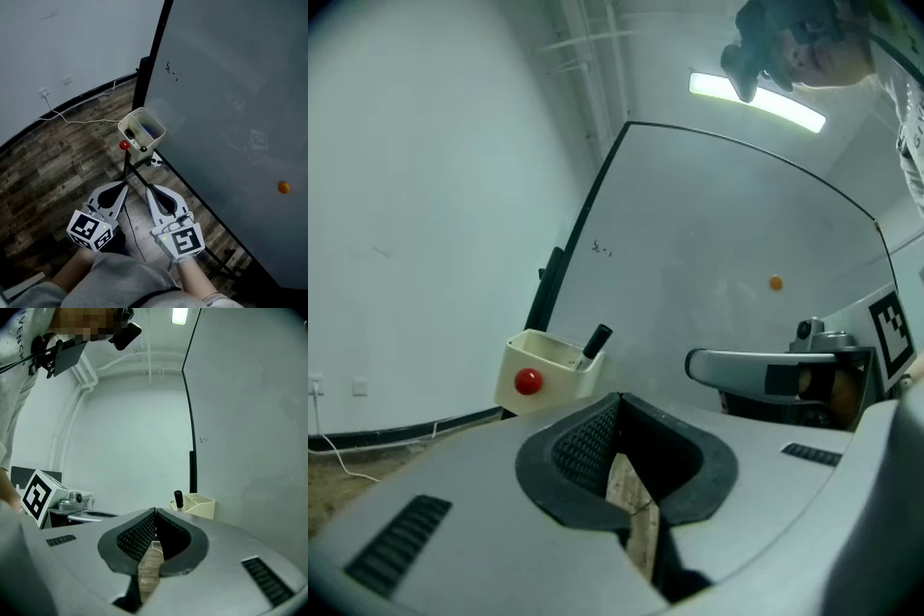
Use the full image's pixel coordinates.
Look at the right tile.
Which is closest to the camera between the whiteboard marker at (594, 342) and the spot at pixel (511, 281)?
The whiteboard marker at (594, 342) is closer to the camera.
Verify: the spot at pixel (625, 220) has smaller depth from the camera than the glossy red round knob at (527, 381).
no
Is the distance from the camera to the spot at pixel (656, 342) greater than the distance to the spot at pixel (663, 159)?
no
